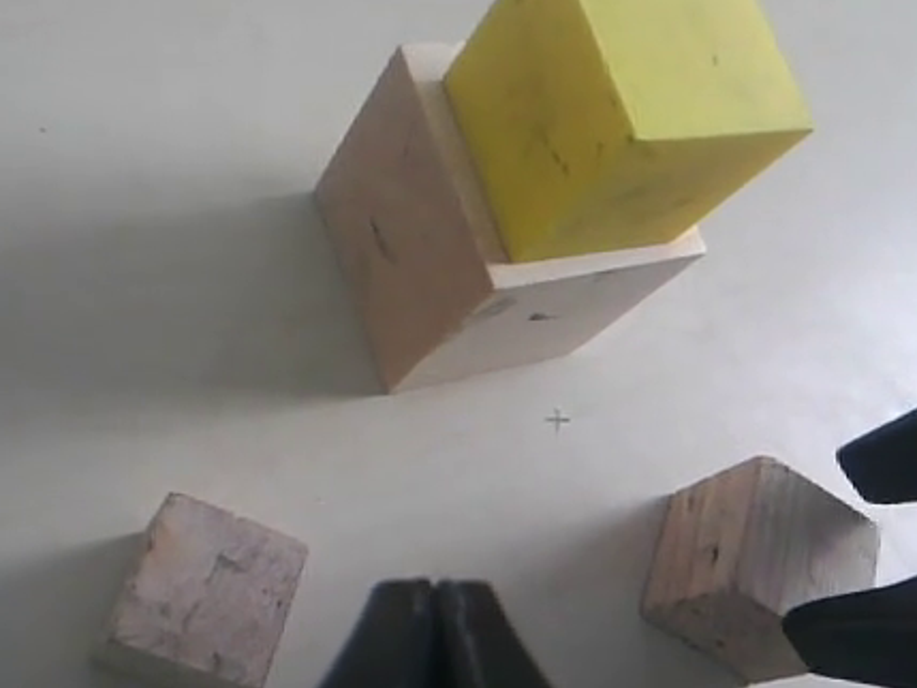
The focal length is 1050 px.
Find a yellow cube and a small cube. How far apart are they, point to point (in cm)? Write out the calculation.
Yellow cube: at (623, 90), depth ≈ 23.9 cm
Small cube: at (195, 624), depth ≈ 25.4 cm
Offset across the image ≈ 16.0 cm
Depth offset = 25.4 - 23.9 = 1.5 cm
Straight-line distance = √(offset across the image² + depth offset²) = √(16.0² + 1.5²) = 16.1 cm
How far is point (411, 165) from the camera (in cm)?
30.6
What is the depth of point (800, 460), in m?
0.41
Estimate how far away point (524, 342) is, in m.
0.34
